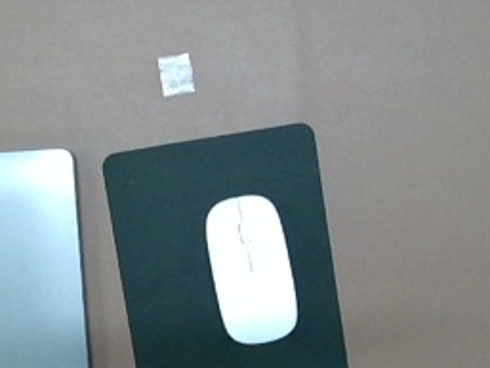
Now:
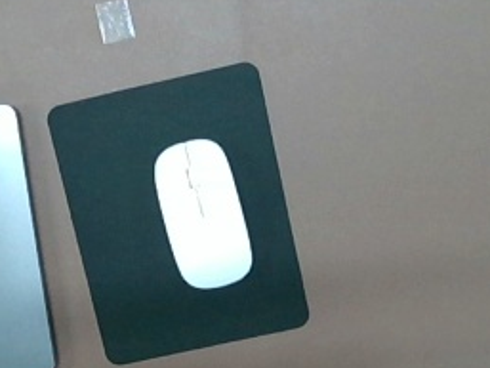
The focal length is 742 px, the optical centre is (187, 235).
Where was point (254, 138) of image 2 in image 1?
[306, 197]
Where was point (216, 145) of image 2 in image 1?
[268, 202]
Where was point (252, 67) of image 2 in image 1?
[308, 128]
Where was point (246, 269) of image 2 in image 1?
[291, 327]
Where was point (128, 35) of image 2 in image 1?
[188, 89]
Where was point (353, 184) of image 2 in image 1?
[401, 248]
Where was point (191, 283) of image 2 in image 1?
[235, 337]
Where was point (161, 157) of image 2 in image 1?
[213, 210]
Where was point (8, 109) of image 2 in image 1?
[65, 154]
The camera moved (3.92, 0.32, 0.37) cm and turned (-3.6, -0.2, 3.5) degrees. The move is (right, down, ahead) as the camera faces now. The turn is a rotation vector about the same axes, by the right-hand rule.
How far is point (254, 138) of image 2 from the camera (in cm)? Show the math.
Same point in image 1: (306, 197)
Lens distortion: small
Without the rotation = (306, 197) rotated by (3.6, 0.2, -3.5) degrees = (305, 143)
Parallax in x = 305 - 254 = 51 px
Pixels from centre = 305 - 187 = 118 px
Depth = (focal length * move right - pixels from centre * move ahead) / parallax = (742 * 3.92 - 118 * 0.37) / 51 = (2908.64 - 43.66) / 51 = 2864.98 / 51 = 56.2 cm
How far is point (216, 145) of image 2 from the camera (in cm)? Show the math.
Same point in image 1: (268, 202)
Lens distortion: small
Without the rotation = (268, 202) rotated by (3.6, 0.2, -3.5) degrees = (267, 150)
Parallax in x = 267 - 216 = 51 px
Pixels from centre = 267 - 187 = 80 px
Depth = (focal length * move right - pixels from centre * move ahead) / parallax = (742 * 3.92 - 80 * 0.37) / 51 = (2908.64 - 29.6) / 51 = 2879.04 / 51 = 56.5 cm
